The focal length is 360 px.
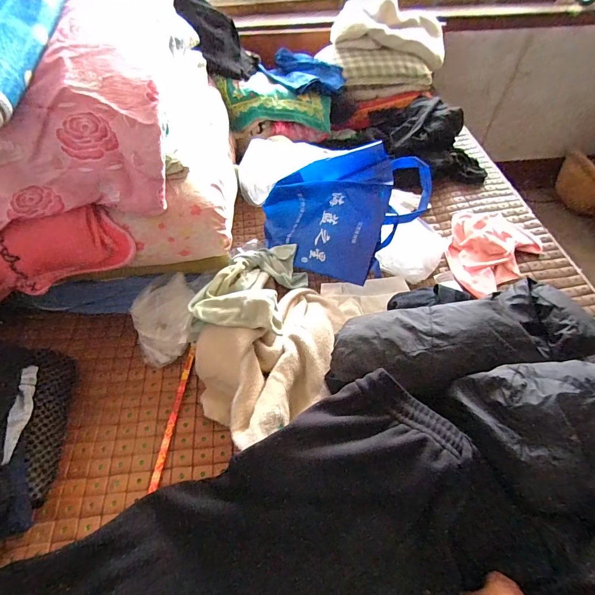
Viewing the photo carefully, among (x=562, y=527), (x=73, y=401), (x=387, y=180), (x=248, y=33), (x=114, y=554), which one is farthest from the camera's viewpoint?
(x=248, y=33)

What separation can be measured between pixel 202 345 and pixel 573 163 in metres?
2.259

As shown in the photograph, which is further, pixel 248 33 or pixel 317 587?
pixel 248 33

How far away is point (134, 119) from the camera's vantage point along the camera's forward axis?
23.34 inches

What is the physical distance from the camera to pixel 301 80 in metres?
1.271

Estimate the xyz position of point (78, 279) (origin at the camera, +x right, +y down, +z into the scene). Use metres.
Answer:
(-0.555, -0.046, 0.902)

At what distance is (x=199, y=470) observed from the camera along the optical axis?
0.674m

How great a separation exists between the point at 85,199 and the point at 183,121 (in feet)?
1.445

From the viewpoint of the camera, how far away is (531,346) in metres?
0.603

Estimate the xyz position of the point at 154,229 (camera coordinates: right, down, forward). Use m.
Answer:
(-0.302, -0.144, 0.751)

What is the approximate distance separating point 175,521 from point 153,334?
1.255 ft

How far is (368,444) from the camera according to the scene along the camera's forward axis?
0.548m

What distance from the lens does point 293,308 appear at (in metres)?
0.823

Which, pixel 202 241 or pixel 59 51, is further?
pixel 202 241

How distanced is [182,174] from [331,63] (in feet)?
3.175

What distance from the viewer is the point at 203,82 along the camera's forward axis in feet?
3.710

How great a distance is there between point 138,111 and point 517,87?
196.6 cm

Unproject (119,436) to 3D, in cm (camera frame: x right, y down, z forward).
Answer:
(-35.4, 27.7, 70.8)

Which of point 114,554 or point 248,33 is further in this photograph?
point 248,33

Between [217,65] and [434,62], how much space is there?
798 mm

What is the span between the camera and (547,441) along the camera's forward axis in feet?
1.618

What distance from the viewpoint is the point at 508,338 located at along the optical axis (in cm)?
60.4

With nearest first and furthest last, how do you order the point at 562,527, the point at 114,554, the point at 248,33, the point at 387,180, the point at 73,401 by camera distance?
the point at 562,527 < the point at 114,554 < the point at 73,401 < the point at 387,180 < the point at 248,33
